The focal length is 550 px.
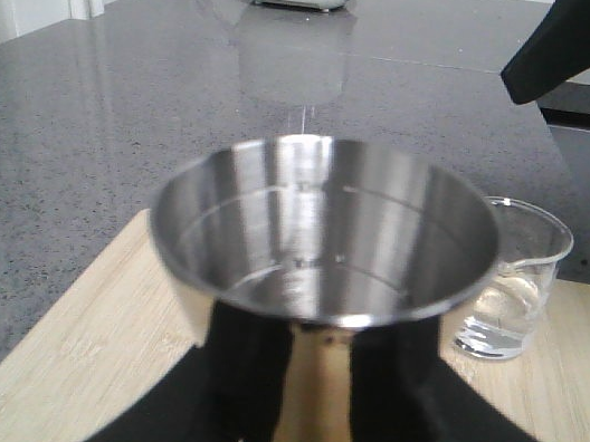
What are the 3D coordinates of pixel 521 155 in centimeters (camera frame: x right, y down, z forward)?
(20.3, -5.9, 48.8)

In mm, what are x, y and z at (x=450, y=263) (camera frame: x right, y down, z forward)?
(28, 8, 98)

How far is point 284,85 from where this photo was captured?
0.604m

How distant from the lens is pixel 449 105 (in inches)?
23.03

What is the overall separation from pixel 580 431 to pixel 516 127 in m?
0.378

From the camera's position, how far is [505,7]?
1070 millimetres

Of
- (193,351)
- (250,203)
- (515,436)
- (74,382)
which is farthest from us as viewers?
(74,382)

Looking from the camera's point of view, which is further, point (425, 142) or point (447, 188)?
point (425, 142)

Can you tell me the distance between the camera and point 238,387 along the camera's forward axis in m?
0.076

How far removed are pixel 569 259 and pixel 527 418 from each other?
0.161 meters

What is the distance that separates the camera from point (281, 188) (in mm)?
113

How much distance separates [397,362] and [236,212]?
0.170 feet

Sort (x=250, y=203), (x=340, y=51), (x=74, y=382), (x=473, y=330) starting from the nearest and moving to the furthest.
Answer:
(x=250, y=203)
(x=74, y=382)
(x=473, y=330)
(x=340, y=51)

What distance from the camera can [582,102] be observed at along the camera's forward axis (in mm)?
689

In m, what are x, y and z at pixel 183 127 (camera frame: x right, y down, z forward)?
(-0.099, -0.083, 0.490)

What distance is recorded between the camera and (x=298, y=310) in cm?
12.1

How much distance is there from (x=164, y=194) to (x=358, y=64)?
0.637 m

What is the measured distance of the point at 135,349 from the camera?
25.0 cm

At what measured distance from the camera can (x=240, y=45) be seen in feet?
2.362

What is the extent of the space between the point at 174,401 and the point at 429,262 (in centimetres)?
5.3

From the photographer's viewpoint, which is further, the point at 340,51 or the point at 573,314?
the point at 340,51

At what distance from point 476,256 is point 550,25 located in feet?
0.705

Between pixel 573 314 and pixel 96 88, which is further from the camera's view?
pixel 96 88
